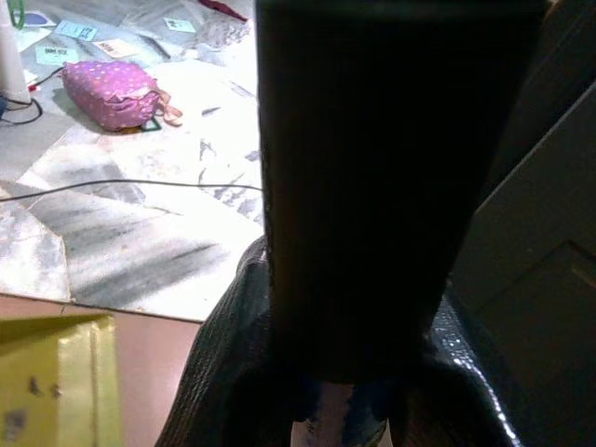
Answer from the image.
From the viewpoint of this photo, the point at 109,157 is 1124 millimeters away.
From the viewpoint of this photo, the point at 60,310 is 802 millimeters away.
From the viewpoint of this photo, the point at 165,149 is 1227 millimeters away.
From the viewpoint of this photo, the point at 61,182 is 1008 millimeters away.
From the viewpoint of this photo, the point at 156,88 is 1277 millimeters away.
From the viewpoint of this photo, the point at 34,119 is 1135 millimeters away.
